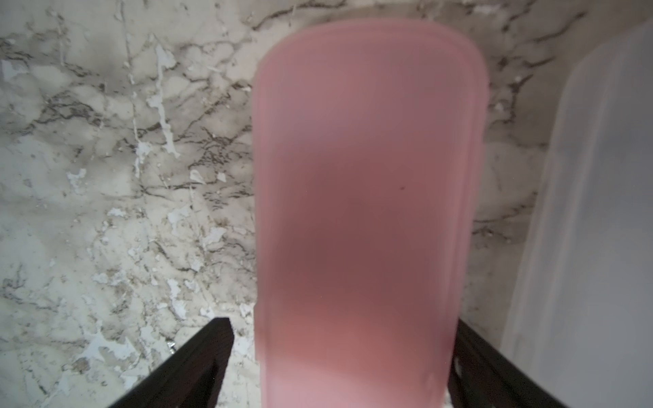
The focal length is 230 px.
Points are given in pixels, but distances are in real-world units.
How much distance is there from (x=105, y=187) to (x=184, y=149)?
54mm

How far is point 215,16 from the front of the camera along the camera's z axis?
0.093m

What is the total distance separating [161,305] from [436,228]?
0.487 ft

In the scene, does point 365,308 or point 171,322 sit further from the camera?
point 171,322

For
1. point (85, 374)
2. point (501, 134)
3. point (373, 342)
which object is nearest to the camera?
point (501, 134)

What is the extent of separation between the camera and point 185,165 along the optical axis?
4.27 inches

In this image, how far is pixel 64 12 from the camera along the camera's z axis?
10.6 centimetres

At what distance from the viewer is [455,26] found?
3.08 inches

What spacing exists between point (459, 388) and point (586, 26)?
0.404 feet

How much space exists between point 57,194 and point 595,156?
0.247m

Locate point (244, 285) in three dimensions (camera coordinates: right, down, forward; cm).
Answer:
(-4.2, 3.9, 11.5)

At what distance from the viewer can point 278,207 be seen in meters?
0.100

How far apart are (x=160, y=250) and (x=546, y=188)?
174 mm

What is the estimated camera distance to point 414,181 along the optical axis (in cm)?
8.7

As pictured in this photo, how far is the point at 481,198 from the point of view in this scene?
8.6cm

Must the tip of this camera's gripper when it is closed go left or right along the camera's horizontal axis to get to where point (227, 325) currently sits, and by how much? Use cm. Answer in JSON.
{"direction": "left", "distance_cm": 4.7}

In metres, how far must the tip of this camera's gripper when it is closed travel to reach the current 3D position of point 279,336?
0.032

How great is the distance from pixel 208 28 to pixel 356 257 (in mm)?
108

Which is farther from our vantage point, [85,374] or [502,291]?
[85,374]

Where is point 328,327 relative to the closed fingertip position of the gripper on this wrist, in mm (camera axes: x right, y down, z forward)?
(-1, 3, 10)

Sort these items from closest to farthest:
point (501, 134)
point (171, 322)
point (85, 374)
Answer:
point (501, 134) → point (171, 322) → point (85, 374)

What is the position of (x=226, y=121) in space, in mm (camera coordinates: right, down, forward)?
(-45, -33, 100)

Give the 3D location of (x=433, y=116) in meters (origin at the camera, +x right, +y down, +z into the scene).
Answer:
(0.038, -0.029, 0.083)

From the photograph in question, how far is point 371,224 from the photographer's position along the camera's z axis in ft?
0.302

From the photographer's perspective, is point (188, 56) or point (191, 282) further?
point (191, 282)

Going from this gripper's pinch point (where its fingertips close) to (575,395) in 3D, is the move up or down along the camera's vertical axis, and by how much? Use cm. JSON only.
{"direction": "down", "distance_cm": 2.3}

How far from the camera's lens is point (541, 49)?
0.075 metres
